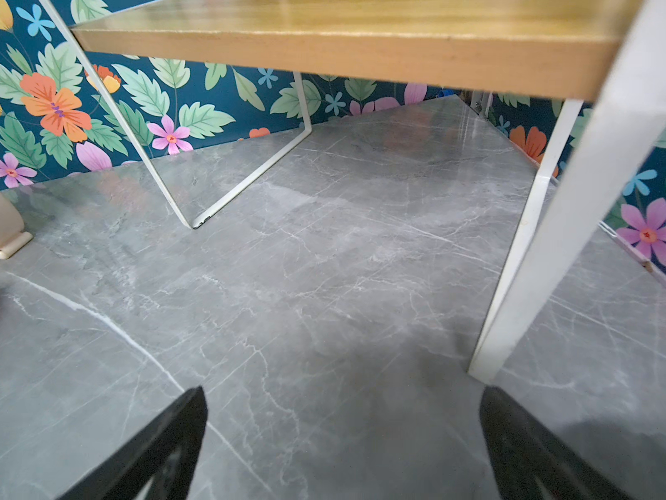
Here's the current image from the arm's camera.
Q: Which sits further from the lens, pixel [372, 405] or pixel [342, 61]? Tell me briefly.
A: Measured from the camera, the farther of pixel [342, 61] and pixel [372, 405] is pixel [372, 405].
Q: Give an estimate of the distance between pixel [342, 61] and pixel [435, 148]. Tell me briefly.
A: Measured point to point, pixel [342, 61] and pixel [435, 148] are 10.6 in apart.
Q: Looking at this photo, is pixel [435, 148] or pixel [290, 377] farther from where the picture was taken? Tell me briefly.
A: Of pixel [435, 148] and pixel [290, 377], the camera is farther from pixel [435, 148].
Q: Distance from camera: which is greater, pixel [225, 424] or pixel [334, 26]? Tell me briefly.
A: Of pixel [225, 424] and pixel [334, 26], the one with the larger depth is pixel [225, 424].
Q: What distance separates pixel [16, 420] from the camera? Tell me briefly.
A: Pixel [16, 420] lies at roughly 7.7 in from the camera.
